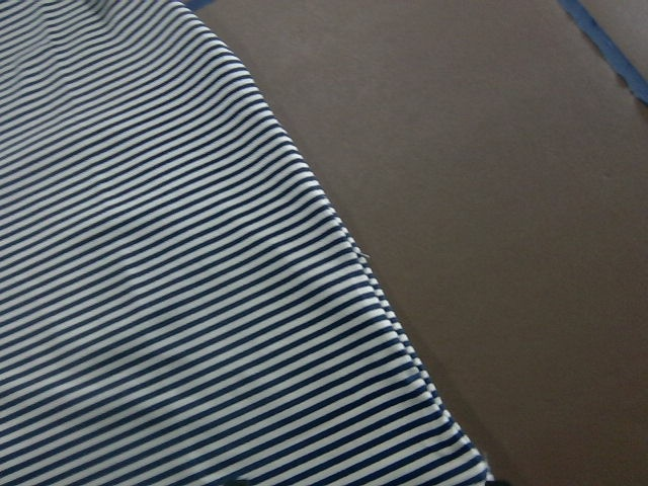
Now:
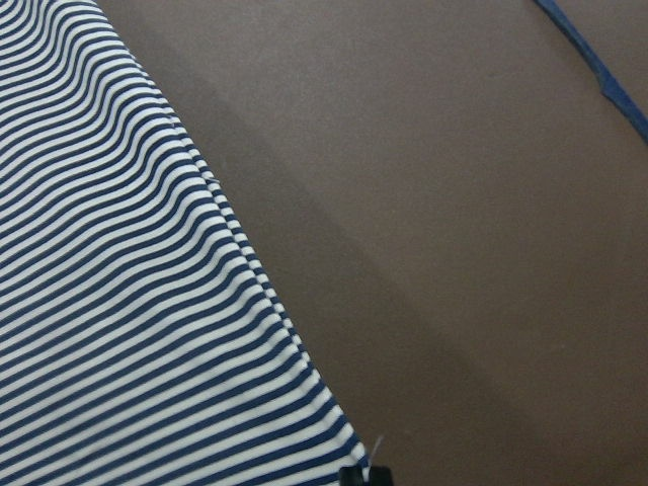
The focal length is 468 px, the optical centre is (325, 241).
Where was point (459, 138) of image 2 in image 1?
[581, 232]
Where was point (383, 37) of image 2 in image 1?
[506, 135]
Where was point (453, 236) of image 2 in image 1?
[576, 326]
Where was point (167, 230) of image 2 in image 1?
[324, 312]
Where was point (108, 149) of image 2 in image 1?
[270, 234]
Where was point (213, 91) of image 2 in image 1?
[349, 179]
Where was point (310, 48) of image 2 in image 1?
[438, 142]
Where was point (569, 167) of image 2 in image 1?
out of view
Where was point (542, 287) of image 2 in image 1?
out of view
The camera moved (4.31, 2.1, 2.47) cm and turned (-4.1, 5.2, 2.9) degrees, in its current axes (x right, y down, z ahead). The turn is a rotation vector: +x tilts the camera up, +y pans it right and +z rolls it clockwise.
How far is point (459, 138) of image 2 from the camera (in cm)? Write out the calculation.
In image 1: (581, 232)
Lens distortion: small
With the camera's turn undone = (581, 232) rotated by (4.1, -5.2, -2.9) degrees = (528, 188)
Disparity in x = 528 − 459 = 69 px
Pixels from centre = 528 − 325 = 203 px
Depth = (focal length × move right − pixels from centre × move ahead) ÷ disparity = (468 × 4.31 − 203 × 2.47) ÷ 69 = (2017.08 − 501.41) ÷ 69 = 1515.67 ÷ 69 = 22.0 cm
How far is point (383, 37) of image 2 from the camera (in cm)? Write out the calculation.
In image 1: (506, 135)
Lens distortion: small
With the camera's turn undone = (506, 135) rotated by (4.1, -5.2, -2.9) degrees = (455, 95)
Disparity in x = 455 − 383 = 72 px
Pixels from centre = 455 − 325 = 130 px
Depth = (focal length × move right − pixels from centre × move ahead) ÷ disparity = (468 × 4.31 − 130 × 2.47) ÷ 72 = (2017.08 − 321.1) ÷ 72 = 1695.98 ÷ 72 = 23.6 cm
